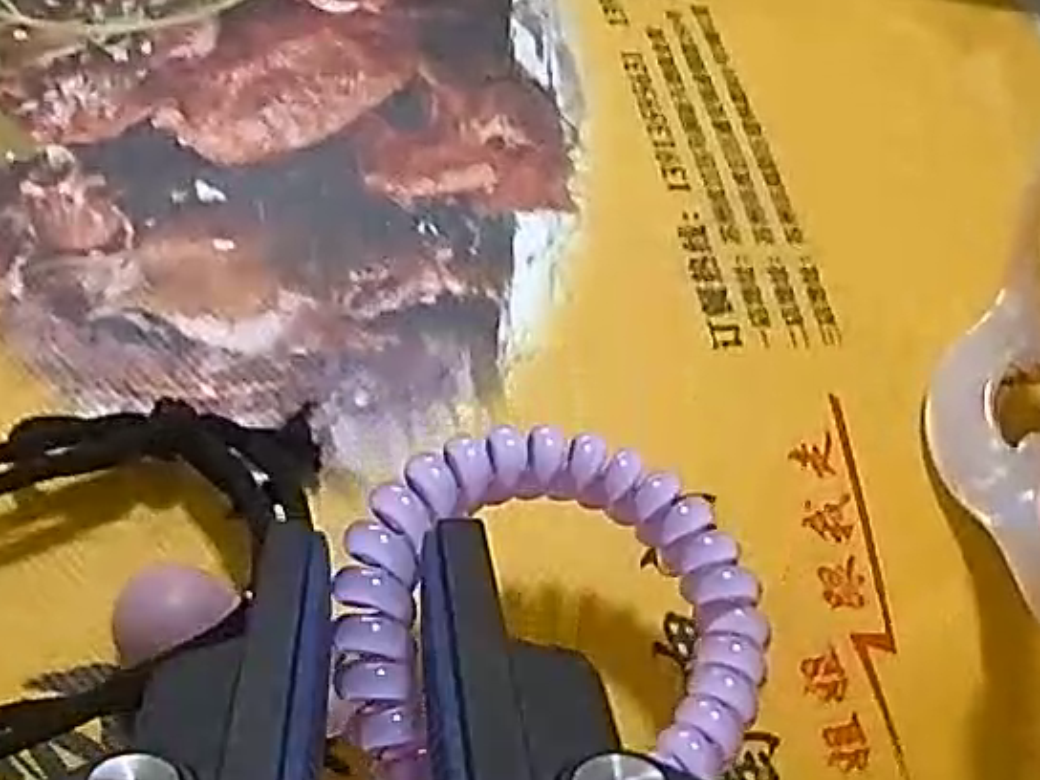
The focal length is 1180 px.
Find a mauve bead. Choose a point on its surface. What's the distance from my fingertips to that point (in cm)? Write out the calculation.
Where the fingertips would meet: pixel (380, 554), depth ≈ 13.1 cm
Mauve bead: pixel (167, 605), depth ≈ 13.3 cm
Forward = object depth - fingertip depth = 13.3 - 13.1 = 0.2 cm
Right of the fingertips ≈ -2.5 cm
Down from the fingertips ≈ 0.7 cm
Total distance = √(forward² + right² + down²) = √(0.2² + (-2.5)² + 0.7²) = 2.6 cm
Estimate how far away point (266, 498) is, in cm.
14.7
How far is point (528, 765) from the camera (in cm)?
8.0
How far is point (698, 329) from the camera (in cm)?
18.0
